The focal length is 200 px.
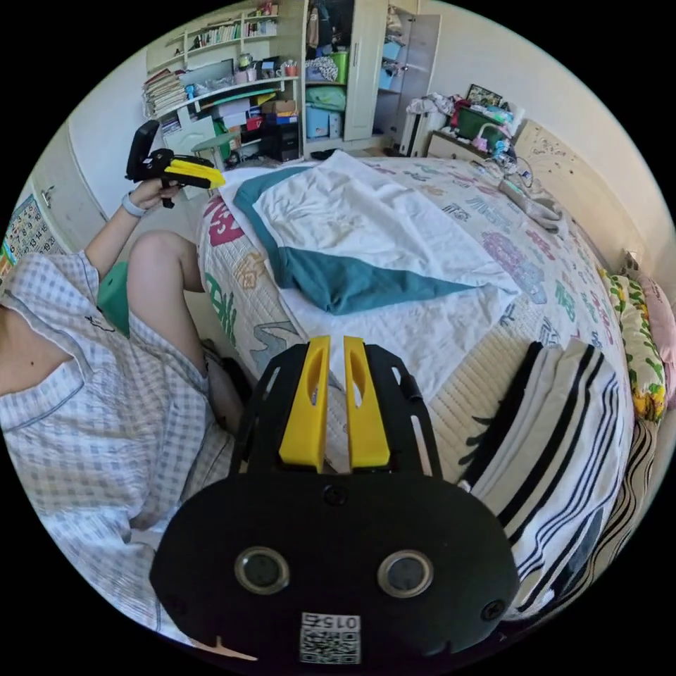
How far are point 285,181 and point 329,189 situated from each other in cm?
8.6

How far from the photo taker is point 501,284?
0.794 ft

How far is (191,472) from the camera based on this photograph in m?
0.21

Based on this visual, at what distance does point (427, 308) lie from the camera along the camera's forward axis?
0.21 meters

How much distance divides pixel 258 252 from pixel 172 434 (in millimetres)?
290

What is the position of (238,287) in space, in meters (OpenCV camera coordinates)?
(-0.132, -0.072, 0.236)

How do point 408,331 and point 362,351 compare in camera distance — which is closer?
point 362,351

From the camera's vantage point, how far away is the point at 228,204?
0.25 m

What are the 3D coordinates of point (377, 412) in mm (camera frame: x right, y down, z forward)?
(15, 27, 72)

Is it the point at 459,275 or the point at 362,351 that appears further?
the point at 459,275

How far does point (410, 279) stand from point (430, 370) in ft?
0.36

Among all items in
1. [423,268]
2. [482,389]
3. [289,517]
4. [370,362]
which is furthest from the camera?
[423,268]

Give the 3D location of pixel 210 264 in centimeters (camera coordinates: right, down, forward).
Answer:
(-20.4, -12.4, 26.5)

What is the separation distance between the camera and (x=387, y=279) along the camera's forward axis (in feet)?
0.73

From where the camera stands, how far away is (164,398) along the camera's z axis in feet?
0.75

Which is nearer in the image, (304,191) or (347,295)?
(347,295)

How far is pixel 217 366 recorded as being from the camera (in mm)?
493

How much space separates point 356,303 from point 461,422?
0.541ft

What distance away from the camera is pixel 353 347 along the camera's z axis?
0.11 metres

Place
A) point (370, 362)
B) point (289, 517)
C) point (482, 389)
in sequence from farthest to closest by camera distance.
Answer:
point (482, 389) > point (370, 362) > point (289, 517)

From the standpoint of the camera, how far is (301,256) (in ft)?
0.71

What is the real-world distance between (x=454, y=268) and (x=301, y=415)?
284 mm
